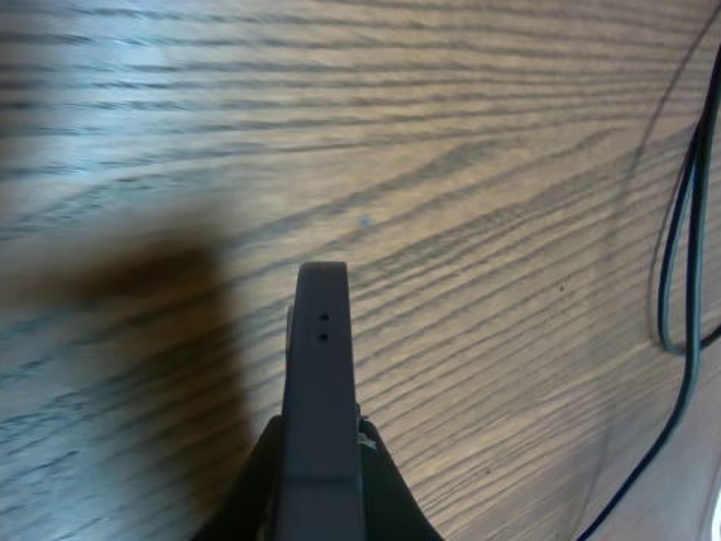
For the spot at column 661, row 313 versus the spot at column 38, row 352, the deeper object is the spot at column 661, row 313.
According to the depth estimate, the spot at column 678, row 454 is 397 mm from the camera.
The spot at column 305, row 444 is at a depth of 72 mm.
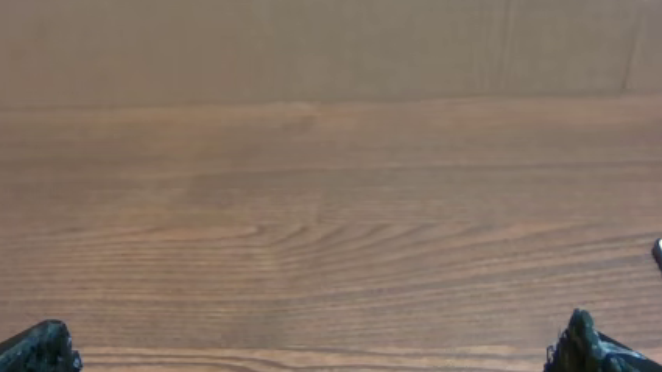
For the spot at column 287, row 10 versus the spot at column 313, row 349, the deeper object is the spot at column 287, row 10.
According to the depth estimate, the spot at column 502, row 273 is 351 mm from the camera.
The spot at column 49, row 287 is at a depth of 359 mm.
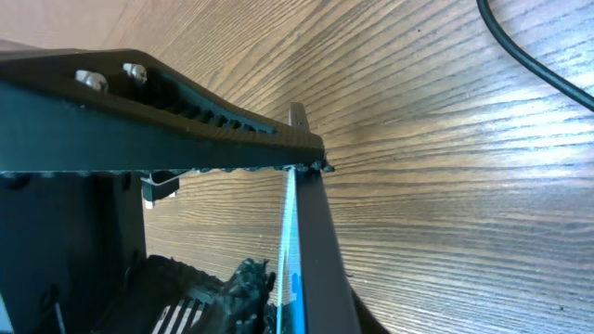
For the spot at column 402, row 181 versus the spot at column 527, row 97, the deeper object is the spot at column 402, row 181.
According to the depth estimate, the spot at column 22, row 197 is 75 mm from the camera.
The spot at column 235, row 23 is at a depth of 345 mm.
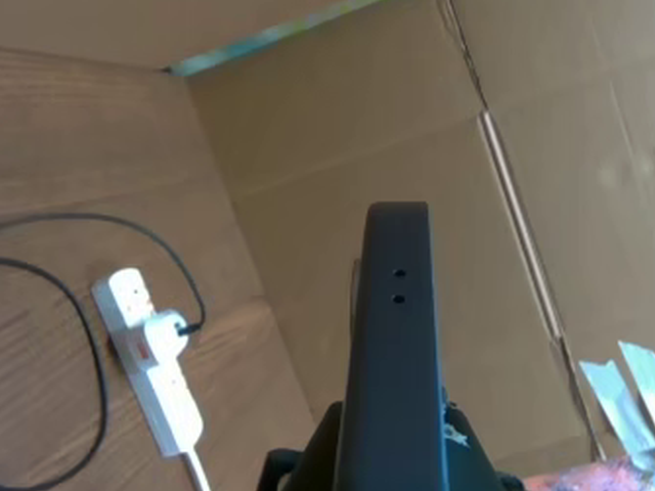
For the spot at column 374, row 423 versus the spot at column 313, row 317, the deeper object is the spot at column 313, row 317.
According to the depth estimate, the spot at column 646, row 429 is 972 mm from the camera.
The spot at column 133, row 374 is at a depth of 708 mm.
